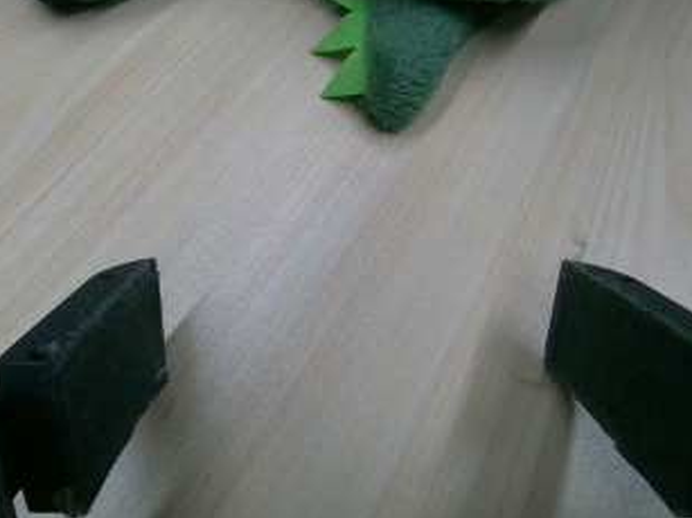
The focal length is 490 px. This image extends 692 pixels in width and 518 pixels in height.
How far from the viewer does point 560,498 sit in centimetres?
9.4

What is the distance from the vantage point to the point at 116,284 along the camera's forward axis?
2.98 inches

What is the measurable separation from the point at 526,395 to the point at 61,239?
11.0cm

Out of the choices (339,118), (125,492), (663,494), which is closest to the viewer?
(663,494)

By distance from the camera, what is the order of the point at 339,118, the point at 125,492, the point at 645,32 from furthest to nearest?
the point at 645,32
the point at 339,118
the point at 125,492

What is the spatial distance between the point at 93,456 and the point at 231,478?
3.5 cm

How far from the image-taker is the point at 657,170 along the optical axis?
0.132m

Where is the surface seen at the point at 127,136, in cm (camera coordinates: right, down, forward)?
(-5.9, -3.3, 12.8)

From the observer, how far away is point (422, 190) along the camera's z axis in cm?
12.5

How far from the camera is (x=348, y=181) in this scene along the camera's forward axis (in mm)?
125

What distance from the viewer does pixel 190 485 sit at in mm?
90

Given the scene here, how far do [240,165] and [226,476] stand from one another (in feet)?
0.243

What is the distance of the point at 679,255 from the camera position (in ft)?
0.394

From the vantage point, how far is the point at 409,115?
0.131 metres

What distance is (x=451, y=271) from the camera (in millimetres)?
115

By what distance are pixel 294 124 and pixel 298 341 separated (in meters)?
0.061

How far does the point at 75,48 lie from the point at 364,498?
0.147 meters

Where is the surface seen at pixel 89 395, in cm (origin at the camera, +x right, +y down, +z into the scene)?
(-3.4, 1.8, 6.3)

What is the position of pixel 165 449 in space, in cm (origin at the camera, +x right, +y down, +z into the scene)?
(-3.5, 3.7, 9.3)

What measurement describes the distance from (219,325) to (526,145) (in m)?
0.092

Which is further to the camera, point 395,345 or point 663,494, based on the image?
point 395,345

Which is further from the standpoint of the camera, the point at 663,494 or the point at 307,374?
the point at 307,374

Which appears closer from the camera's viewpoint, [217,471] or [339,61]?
[217,471]
